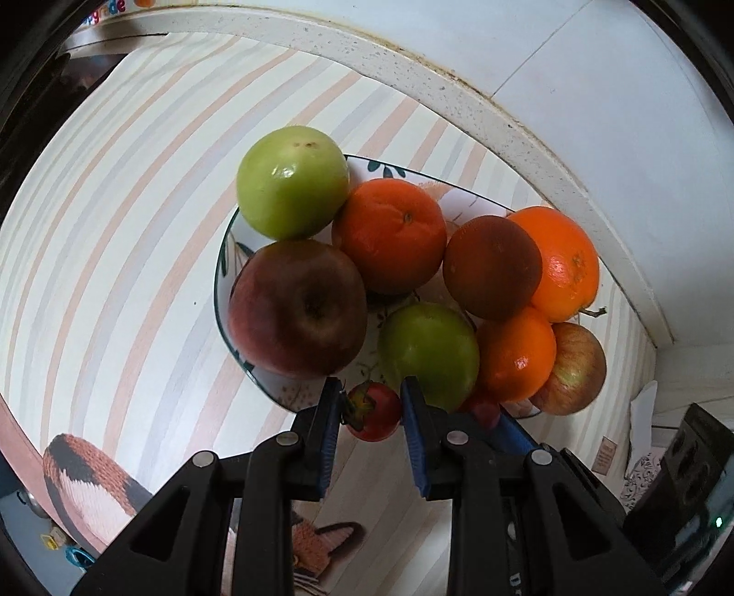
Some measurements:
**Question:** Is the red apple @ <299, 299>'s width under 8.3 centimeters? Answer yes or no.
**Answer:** Yes

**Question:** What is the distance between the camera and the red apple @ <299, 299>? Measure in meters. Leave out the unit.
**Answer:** 0.101

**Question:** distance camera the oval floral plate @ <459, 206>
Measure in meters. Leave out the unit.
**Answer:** 0.185

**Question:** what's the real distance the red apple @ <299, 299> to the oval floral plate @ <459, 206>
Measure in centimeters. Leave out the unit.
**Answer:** 14.2

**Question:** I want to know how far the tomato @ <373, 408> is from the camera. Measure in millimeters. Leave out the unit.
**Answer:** 110

